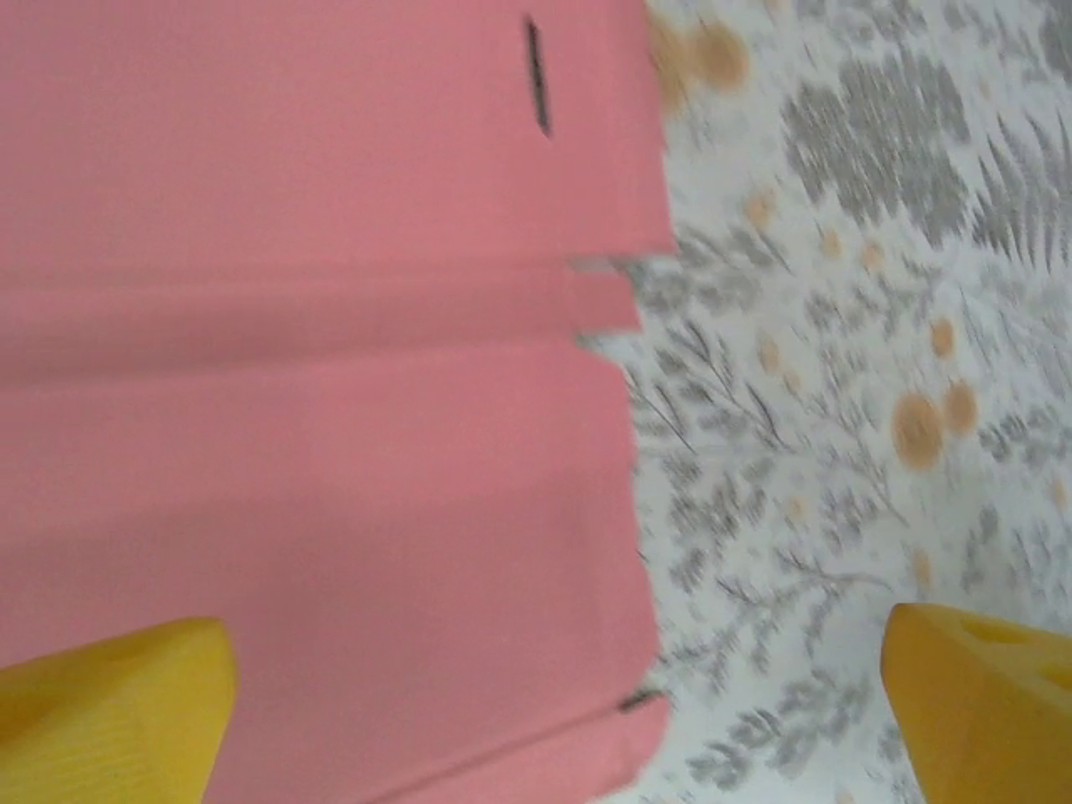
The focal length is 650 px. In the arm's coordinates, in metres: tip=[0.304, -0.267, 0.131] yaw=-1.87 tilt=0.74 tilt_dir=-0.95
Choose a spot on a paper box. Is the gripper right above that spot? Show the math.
Paper box: at (319, 335)
Going straight down, the gripper lands at: (363, 559)
Offset right in the image ≈ -0.014 m
Offset up in the image ≈ 0.067 m
Image right, in the arm's axes = (cos(yaw), sin(yaw)) = (cos(-1.87), sin(-1.87)) = (-0.295, -0.956)
Image up, in the arm's axes = (-sin(yaw), cos(yaw)) = (0.956, -0.295)
Move = offset right × image right + offset up × image up = -0.014 × (-0.295, -0.956) + 0.067 × (0.956, -0.295) = (0.068, -0.006) m
Target = tip + move = (0.304, -0.267) + (0.068, -0.006) = (0.372, -0.273) m
Distance to move = √(0.068² + (-0.006)²) = 0.068 m
Lined up (within 0.02 m)? 0.068 ≥ 0.02, so no
